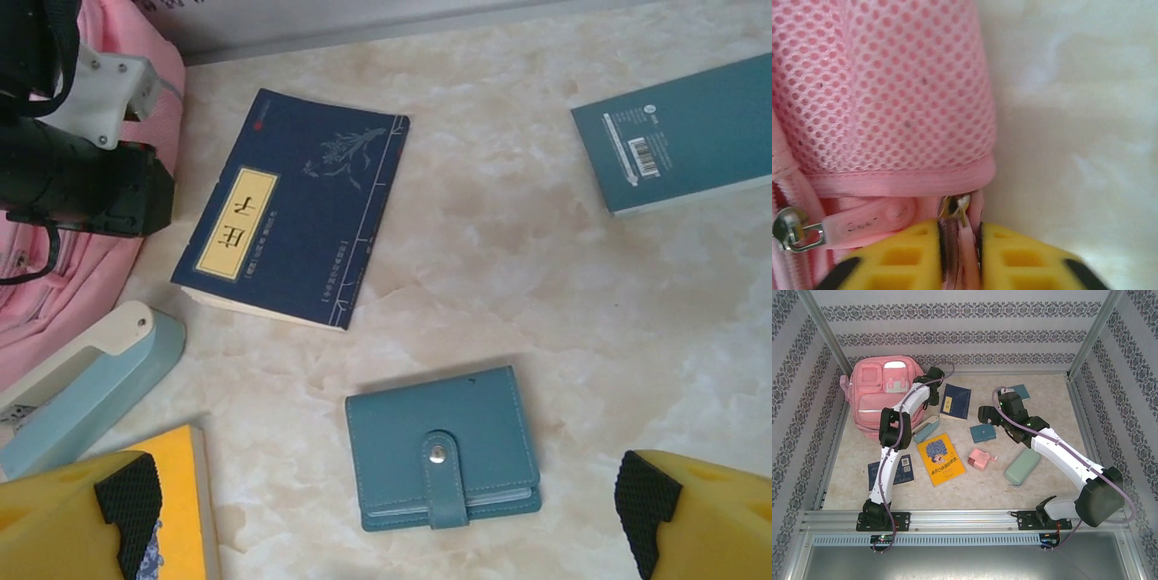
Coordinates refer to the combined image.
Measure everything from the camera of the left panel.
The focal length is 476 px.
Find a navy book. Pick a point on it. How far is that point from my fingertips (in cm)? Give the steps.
Where the fingertips would meet: pixel (389, 474), depth: about 9.3 cm
Navy book: pixel (297, 224), depth: about 35.8 cm
Forward = object depth - fingertip depth = 35.8 - 9.3 = 26.5 cm
Right of the fingertips: about -6.8 cm
Down from the fingertips: about -8.9 cm
Total distance = sqrt(forward^2 + right^2 + down^2) = sqrt(26.5^2 + (-6.8)^2 + (-8.9)^2) = 28.8 cm
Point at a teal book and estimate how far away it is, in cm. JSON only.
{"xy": [681, 133], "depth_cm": 31.4}
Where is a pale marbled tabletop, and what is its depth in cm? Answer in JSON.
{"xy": [518, 278], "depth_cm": 31.8}
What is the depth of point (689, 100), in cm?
32.0
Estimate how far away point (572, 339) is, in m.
0.294
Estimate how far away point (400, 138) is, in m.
0.383
